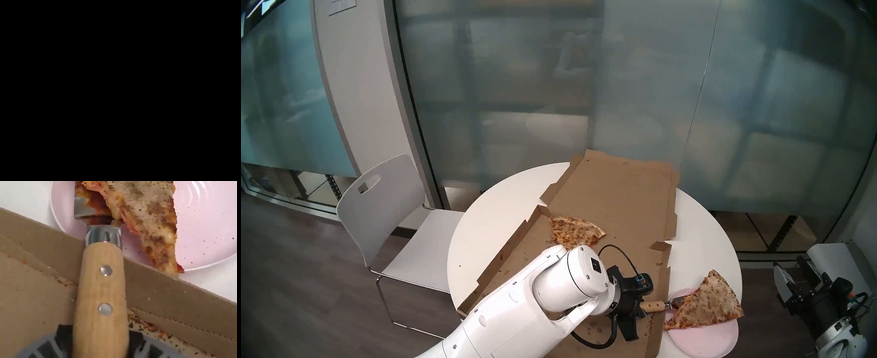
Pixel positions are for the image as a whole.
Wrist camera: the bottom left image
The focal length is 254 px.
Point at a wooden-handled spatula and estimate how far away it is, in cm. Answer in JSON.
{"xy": [98, 288], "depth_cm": 13.0}
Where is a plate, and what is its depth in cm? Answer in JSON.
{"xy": [222, 194], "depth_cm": 21.7}
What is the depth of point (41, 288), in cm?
18.7
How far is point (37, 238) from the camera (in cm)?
18.7
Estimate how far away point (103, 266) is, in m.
0.14
